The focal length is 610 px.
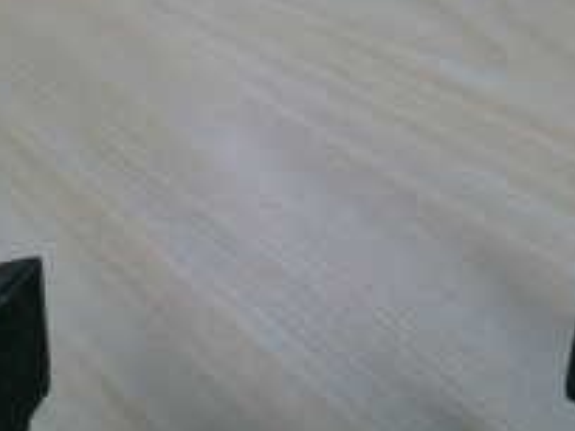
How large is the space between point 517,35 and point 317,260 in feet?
0.300

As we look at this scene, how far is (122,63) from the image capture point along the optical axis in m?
0.178

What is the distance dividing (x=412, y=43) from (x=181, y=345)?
10.7cm

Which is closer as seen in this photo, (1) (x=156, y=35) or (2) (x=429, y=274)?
(2) (x=429, y=274)

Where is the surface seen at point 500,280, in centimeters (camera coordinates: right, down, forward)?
(4.7, 1.5, 14.0)

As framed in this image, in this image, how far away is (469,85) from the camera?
17.0 centimetres

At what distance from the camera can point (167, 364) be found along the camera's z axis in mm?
131

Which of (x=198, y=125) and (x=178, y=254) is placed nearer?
(x=178, y=254)

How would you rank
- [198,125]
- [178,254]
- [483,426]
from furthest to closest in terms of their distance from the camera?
[198,125] > [178,254] > [483,426]

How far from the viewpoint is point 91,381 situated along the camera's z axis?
12.9 cm

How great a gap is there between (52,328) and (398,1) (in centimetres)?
13.5

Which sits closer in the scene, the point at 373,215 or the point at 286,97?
the point at 373,215

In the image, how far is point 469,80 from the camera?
171mm

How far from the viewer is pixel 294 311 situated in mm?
137

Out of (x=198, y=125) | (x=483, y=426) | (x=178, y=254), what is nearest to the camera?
(x=483, y=426)

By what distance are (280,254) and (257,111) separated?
0.145 ft

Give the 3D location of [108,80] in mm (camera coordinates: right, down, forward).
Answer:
(-52, -39, 175)

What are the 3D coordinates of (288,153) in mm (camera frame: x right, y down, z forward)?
(0, -16, 159)

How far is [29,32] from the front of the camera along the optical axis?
186 millimetres

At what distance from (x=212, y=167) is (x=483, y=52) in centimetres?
8.3

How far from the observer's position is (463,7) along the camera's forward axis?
185mm

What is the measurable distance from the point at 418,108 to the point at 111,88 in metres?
0.085

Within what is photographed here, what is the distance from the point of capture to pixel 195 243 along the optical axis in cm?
14.6
